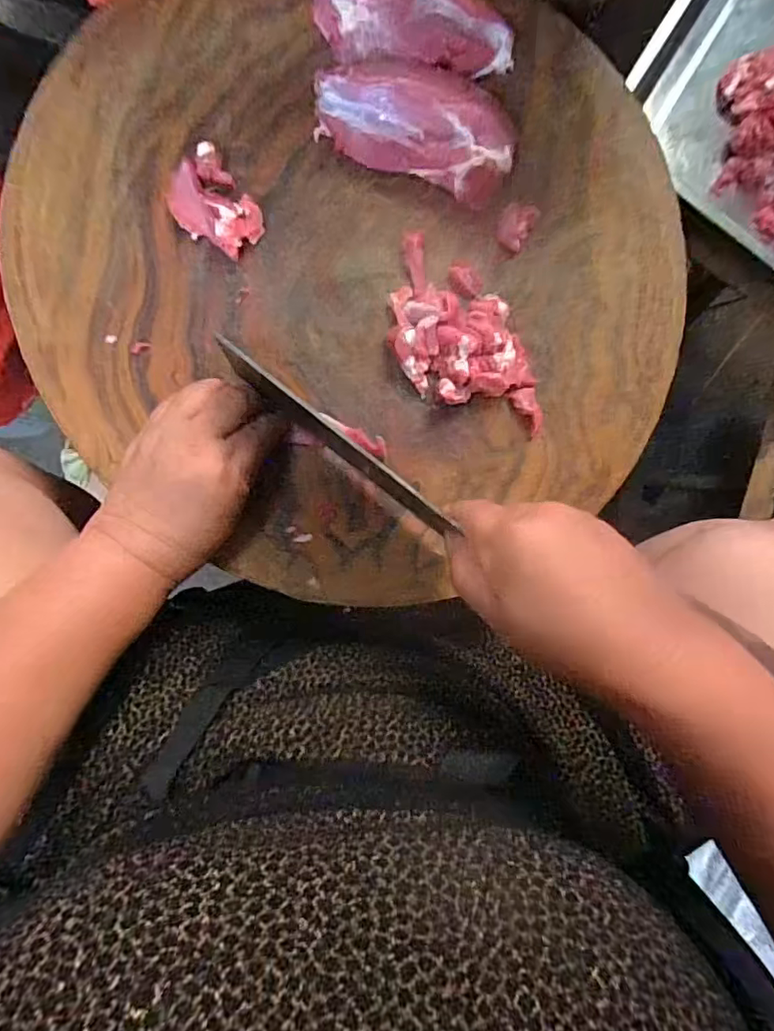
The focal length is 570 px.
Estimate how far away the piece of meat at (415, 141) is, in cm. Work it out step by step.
Opposite edges: (314, 83), (514, 156)
Actual size: about 14.5 cm
Apparent size = sqrt((514 - 314)^2 + (156 - 83)^2) = 213 px
Distance from the camera = focal length * actual size / apparent size = 570 * 14.5 / 213 = 38.8 cm
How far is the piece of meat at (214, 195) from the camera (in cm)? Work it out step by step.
Opposite edges: (179, 164), (243, 251)
Actual size: about 7.1 cm
Apparent size = sqrt((243 - 179)^2 + (251 - 164)^2) = 108 px
Distance from the camera = focal length * actual size / apparent size = 570 * 7.1 / 108 = 37.5 cm
